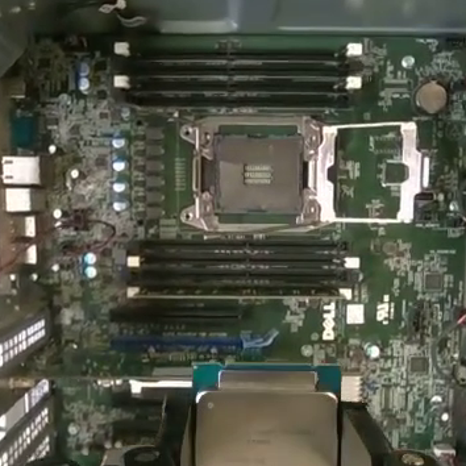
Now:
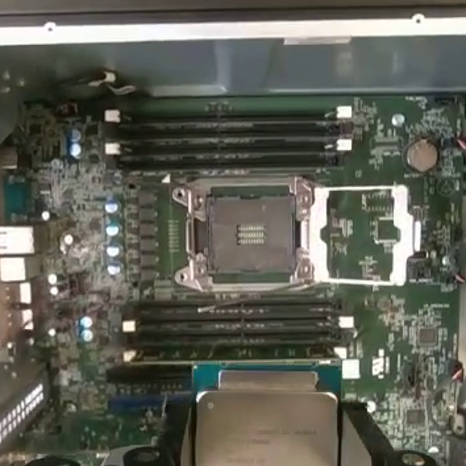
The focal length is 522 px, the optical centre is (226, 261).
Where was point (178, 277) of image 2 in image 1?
[183, 215]
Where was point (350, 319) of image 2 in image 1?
[356, 260]
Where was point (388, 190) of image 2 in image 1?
[397, 127]
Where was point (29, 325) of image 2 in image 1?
[33, 260]
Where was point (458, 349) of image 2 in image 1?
[464, 296]
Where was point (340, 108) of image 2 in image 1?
[350, 46]
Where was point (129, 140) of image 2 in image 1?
[138, 75]
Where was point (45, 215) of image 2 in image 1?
[52, 148]
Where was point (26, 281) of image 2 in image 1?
[32, 213]
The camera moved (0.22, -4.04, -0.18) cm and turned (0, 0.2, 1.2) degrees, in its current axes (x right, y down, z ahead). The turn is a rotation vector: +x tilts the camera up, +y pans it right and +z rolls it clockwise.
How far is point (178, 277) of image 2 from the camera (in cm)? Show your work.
Match in image 1: (183, 215)
Lens distortion: small
With the camera's turn undone = (183, 215) rotated by (0, -0.2, -1.2) degrees = (180, 216)
Disparity in y = 216 − 277 = -61 px
Pixels from centre = 216 − 261 = -45 px
Depth = (focal length × move down − pixels from centre × move ahead) / disparity = (522 × (-4.04) − (-45) × (-0.18)) / (-61) = (-2108.88 − 8.1) / (-61) = -2116.98 / (-61) = 34.7 cm
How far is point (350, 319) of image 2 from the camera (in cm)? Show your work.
Match in image 1: (356, 260)
Lens distortion: small
With the camera's turn undone = (356, 260) rotated by (0, -0.2, -1.2) degrees = (354, 257)
Disparity in y = 257 − 319 = -62 px
Pixels from centre = 257 − 261 = -4 px
Depth = (focal length × move down − pixels from centre × move ahead) / disparity = (522 × (-4.04) − (-4) × (-0.18)) / (-62) = (-2108.88 − 0.72) / (-62) = -2109.6 / (-62) = 34.0 cm
